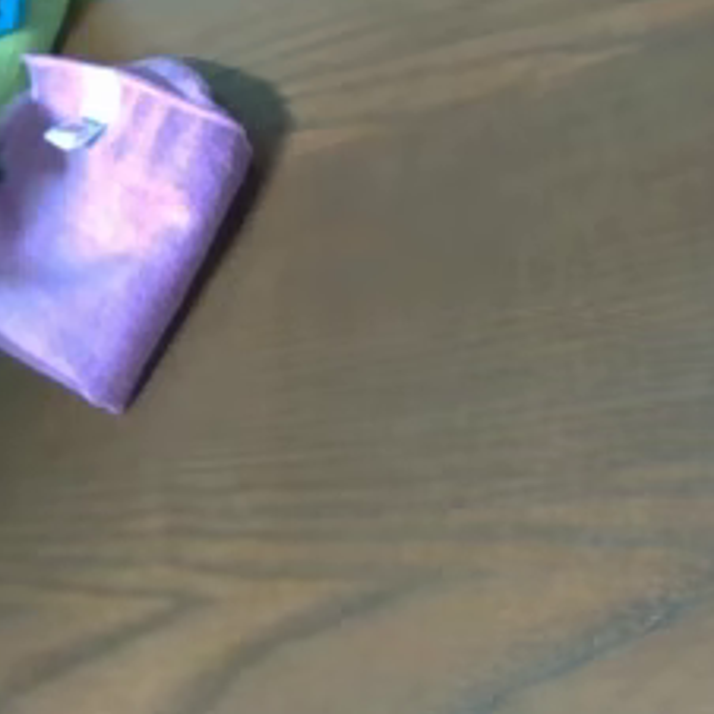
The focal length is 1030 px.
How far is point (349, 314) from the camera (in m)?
0.370
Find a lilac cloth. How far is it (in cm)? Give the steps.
Position in the image: (58, 254)
Edge pixels: (6, 348), (177, 60)
Apparent span = √((177 − 6)² + (348 − 60)²) = 335 px
Physical span ≈ 14.1 cm
Distance from the camera = focal length × physical span ÷ apparent span = 1030 × 14.1 ÷ 335 = 43.4 cm
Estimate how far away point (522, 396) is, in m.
0.317
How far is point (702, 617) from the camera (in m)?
0.260
